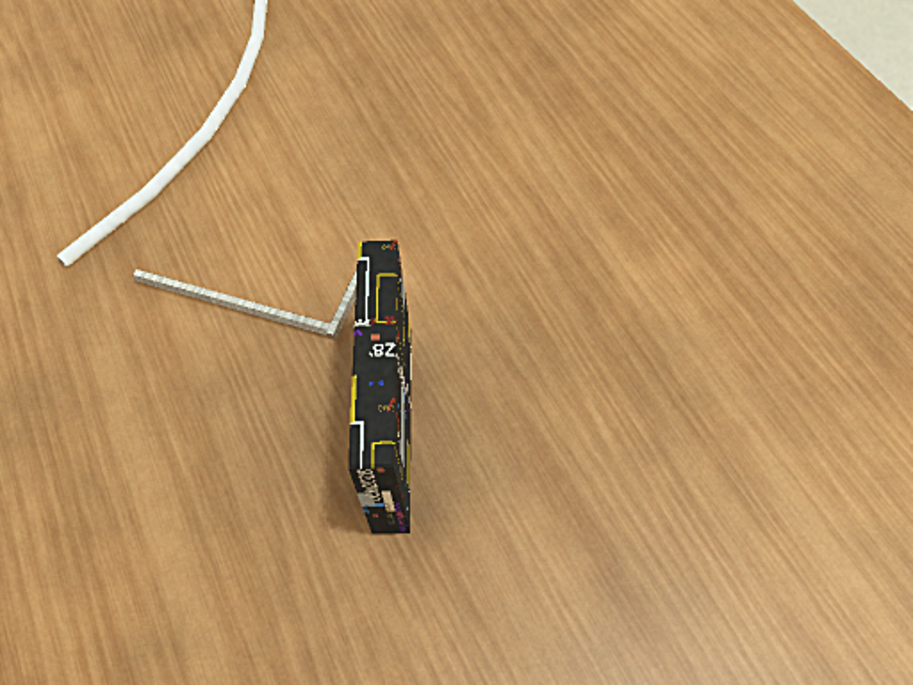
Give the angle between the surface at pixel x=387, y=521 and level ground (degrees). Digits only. 90
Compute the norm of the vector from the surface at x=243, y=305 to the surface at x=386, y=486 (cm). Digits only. 10.9
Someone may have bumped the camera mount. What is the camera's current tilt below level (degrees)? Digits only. 60
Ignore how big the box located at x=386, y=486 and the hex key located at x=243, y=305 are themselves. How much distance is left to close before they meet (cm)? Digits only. 1.3
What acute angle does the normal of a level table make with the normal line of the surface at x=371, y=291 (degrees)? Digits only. 0
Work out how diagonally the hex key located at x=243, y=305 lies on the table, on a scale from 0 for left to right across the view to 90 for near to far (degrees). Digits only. 19
